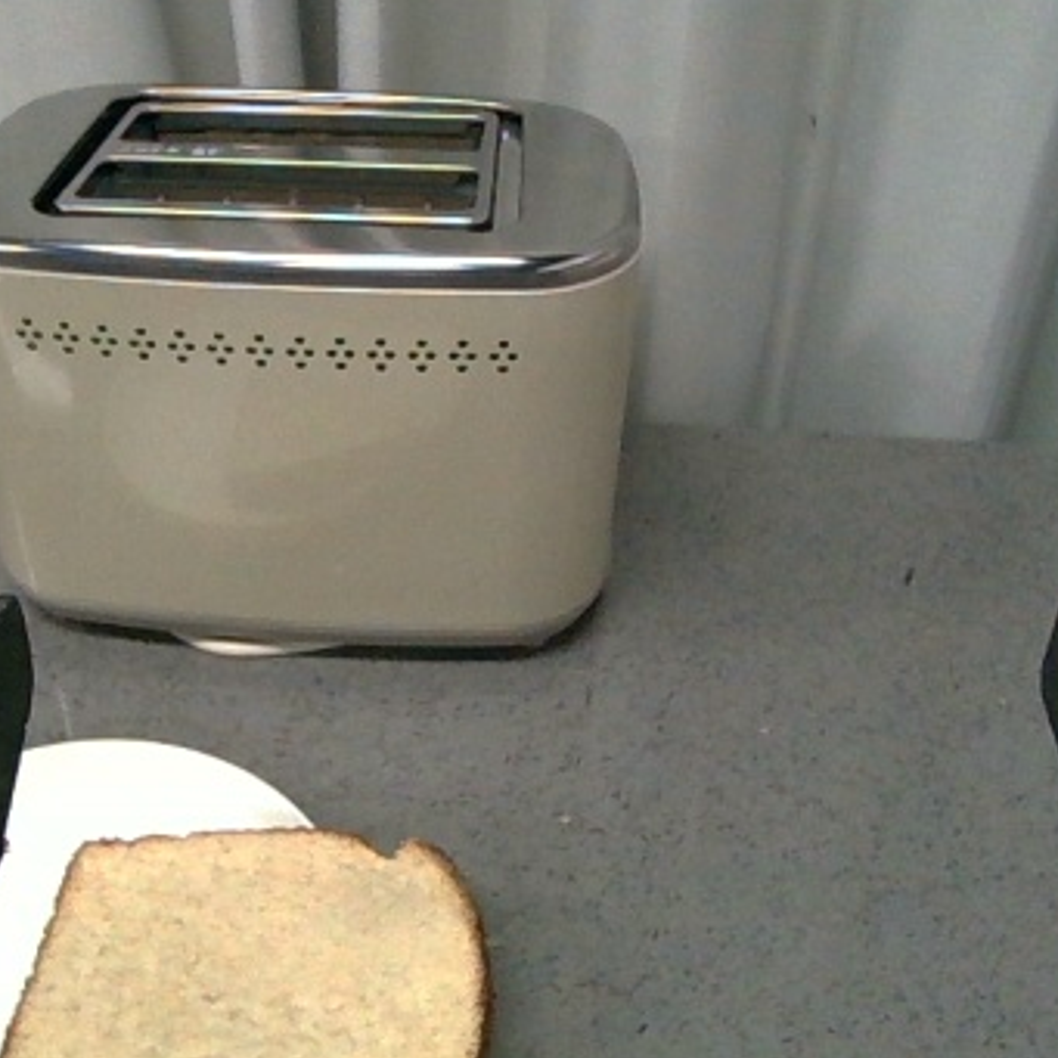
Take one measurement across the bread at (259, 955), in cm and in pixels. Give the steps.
True span ≈ 13.2 cm
Edges: (38, 955), (485, 955)
Span in the image = 485 - 38 = 447 px
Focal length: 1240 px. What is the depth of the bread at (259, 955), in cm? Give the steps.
Distance = focal length × true span / span in the image = 1240 × 13.2 / 447 = 36.6 cm
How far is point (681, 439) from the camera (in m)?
0.616
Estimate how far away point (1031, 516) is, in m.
0.561
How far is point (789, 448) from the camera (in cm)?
60.9
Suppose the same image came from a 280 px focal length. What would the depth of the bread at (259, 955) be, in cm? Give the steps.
Distance = focal length × true span / span in the image = 280 × 13.2 / 447 = 8.3 cm
